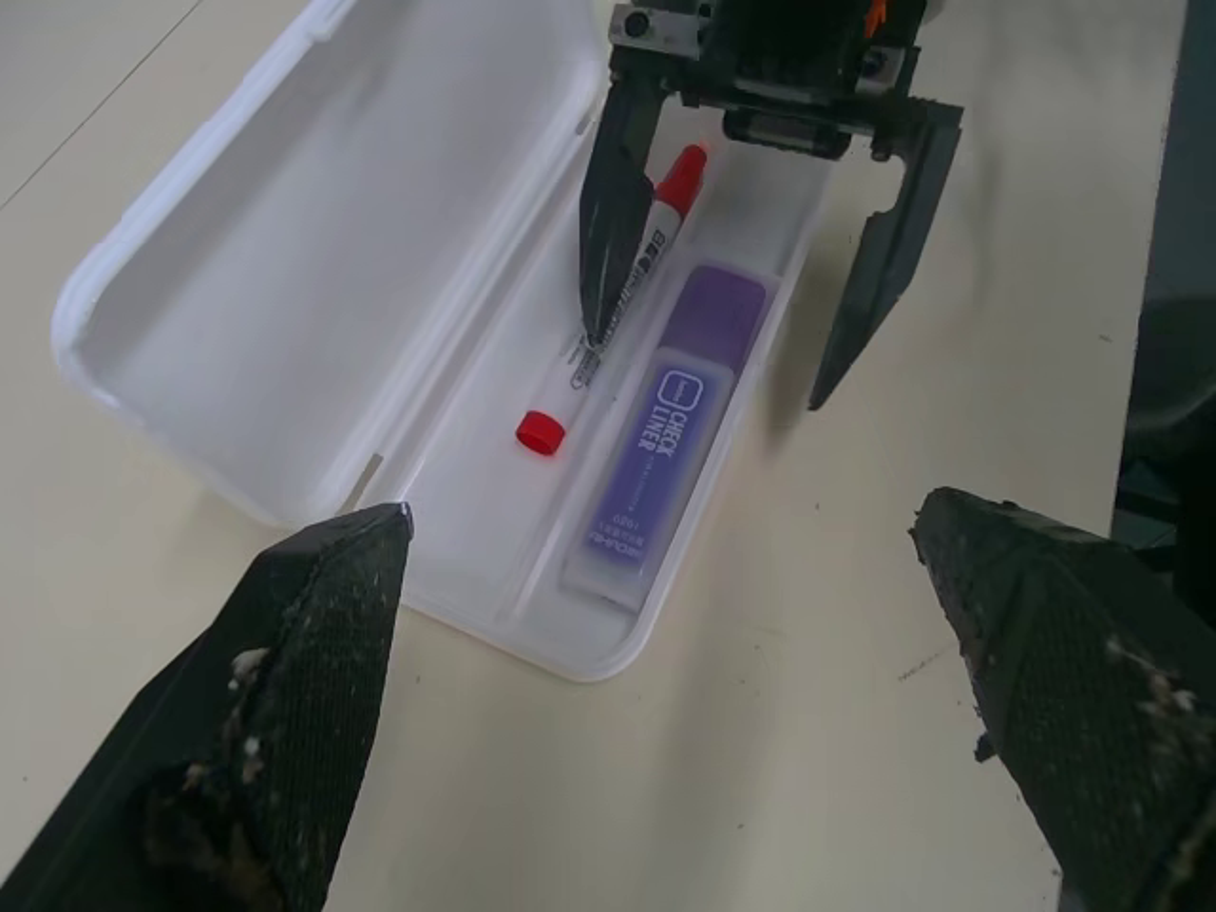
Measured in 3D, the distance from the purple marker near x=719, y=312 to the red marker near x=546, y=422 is 0.06 metres.
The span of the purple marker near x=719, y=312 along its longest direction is 0.11 metres.
